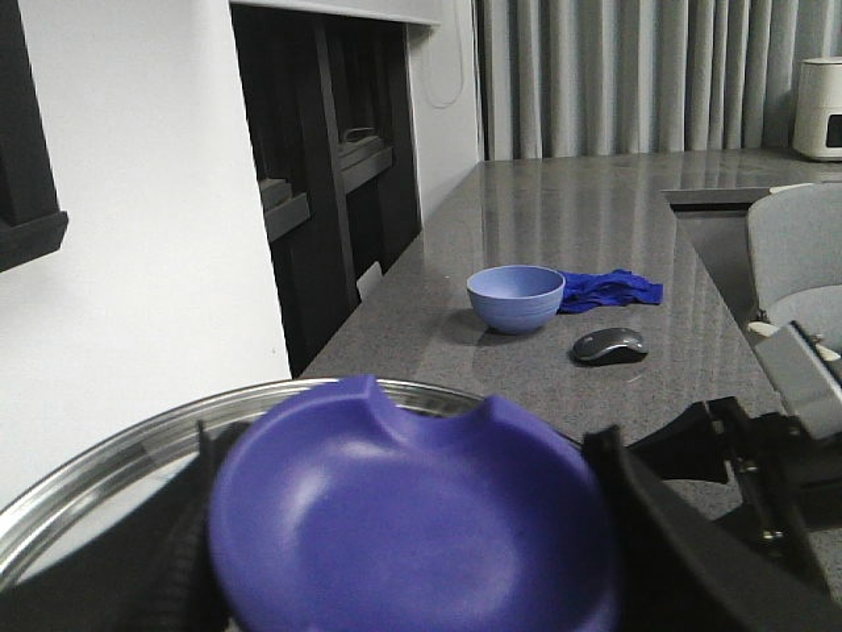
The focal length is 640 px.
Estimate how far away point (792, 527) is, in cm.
34.5
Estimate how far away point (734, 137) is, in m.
2.28
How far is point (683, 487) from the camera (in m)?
0.61
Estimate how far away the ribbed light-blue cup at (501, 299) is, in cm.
90.7
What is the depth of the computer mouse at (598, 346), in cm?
80.9
